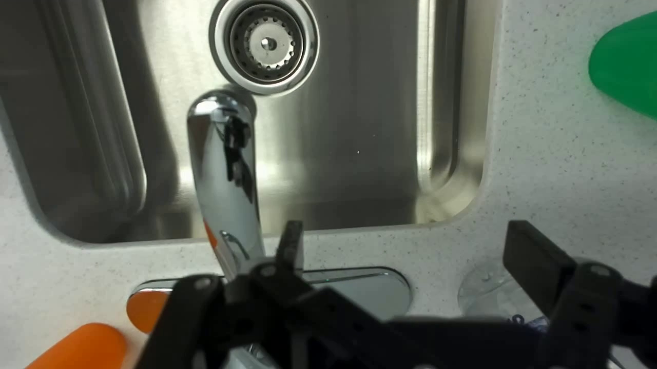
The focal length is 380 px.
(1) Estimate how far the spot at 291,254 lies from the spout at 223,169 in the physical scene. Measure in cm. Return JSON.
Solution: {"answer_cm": 5.2}
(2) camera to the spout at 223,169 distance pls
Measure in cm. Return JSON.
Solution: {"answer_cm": 15.6}
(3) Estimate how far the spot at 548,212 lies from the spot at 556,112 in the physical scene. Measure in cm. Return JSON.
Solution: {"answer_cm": 8.8}
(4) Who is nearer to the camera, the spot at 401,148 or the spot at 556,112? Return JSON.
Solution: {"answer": "spot at 556,112"}
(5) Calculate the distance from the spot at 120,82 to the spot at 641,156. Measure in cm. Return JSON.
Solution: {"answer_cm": 51.2}
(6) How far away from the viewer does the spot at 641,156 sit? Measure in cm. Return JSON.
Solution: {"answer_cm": 30.8}
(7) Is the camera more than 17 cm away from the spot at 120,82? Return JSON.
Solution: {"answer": true}
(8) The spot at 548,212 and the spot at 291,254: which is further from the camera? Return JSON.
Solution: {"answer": "spot at 548,212"}
